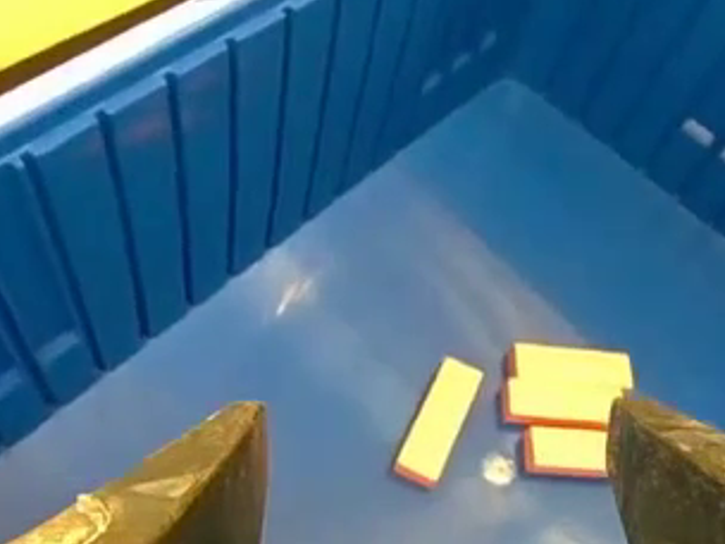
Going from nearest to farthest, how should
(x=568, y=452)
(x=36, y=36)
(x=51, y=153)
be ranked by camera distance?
(x=51, y=153) < (x=568, y=452) < (x=36, y=36)

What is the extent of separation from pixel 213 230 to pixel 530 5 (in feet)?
0.78

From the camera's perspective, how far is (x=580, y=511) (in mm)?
355

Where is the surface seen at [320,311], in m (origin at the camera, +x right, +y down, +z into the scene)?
(-0.021, 0.021, 0.401)

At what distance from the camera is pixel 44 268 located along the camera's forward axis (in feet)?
0.95

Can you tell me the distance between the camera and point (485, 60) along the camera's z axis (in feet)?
1.52

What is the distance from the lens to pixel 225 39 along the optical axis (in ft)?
0.93

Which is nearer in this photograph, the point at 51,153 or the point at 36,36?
the point at 51,153

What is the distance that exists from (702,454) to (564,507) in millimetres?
292

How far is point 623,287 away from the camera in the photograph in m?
0.43

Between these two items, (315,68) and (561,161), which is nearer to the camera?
(315,68)

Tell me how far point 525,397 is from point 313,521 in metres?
0.11

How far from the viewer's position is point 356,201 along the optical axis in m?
0.44

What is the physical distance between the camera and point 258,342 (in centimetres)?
38.8

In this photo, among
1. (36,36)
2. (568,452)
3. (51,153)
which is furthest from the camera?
(36,36)

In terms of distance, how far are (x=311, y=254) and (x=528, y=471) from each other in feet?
0.52

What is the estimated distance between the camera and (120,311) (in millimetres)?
346

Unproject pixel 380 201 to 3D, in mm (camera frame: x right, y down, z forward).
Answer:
(11, -40, 444)

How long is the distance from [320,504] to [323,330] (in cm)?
8.9

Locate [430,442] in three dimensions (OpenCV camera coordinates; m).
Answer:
(0.031, 0.077, 0.347)

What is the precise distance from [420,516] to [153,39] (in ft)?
0.75

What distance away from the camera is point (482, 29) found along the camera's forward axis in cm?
43.3

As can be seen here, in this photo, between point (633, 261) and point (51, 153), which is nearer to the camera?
point (51, 153)
